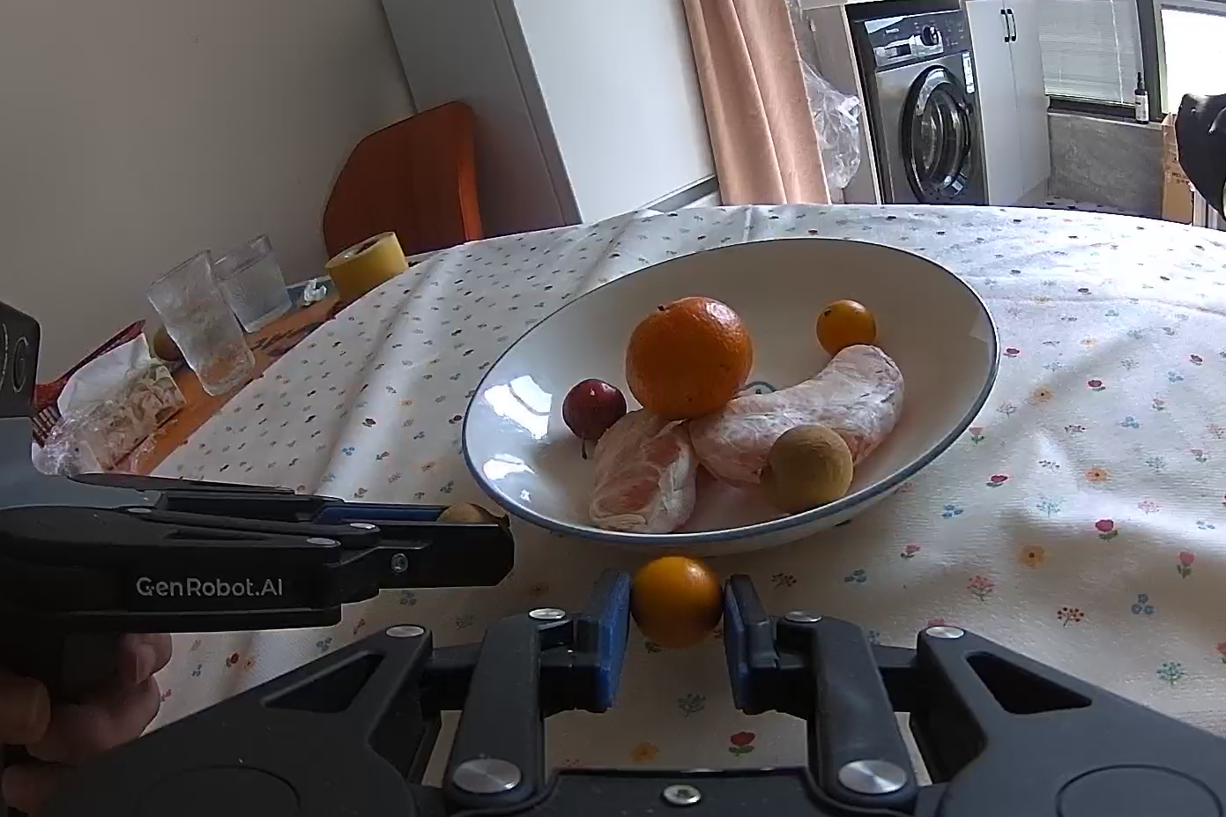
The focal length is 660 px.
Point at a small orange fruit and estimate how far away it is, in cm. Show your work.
Position in the image: (676, 601)
Edges: (676, 556), (676, 649)
Size in the image = 649 - 556 = 93 px
True size: about 1.9 cm
Distance from the camera = focal length * true size / size in the image = 660 * 1.9 / 93 = 13.5 cm
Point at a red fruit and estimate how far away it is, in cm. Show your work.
Position in the image: (594, 407)
Edges: (570, 428), (613, 387)
Size in the image = sqrt((613 - 570)^2 + (428 - 387)^2) = 59 px
True size: about 2.4 cm
Distance from the camera = focal length * true size / size in the image = 660 * 2.4 / 59 = 26.8 cm
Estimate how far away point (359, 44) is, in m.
1.138
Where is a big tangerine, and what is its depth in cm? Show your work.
Position in the image: (689, 357)
Edges: (626, 378), (750, 339)
Size in the image = sqrt((750 - 626)^2 + (378 - 339)^2) = 130 px
True size: about 4.4 cm
Distance from the camera = focal length * true size / size in the image = 660 * 4.4 / 130 = 22.3 cm
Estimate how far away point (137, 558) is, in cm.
9.0
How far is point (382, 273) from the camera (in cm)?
57.6
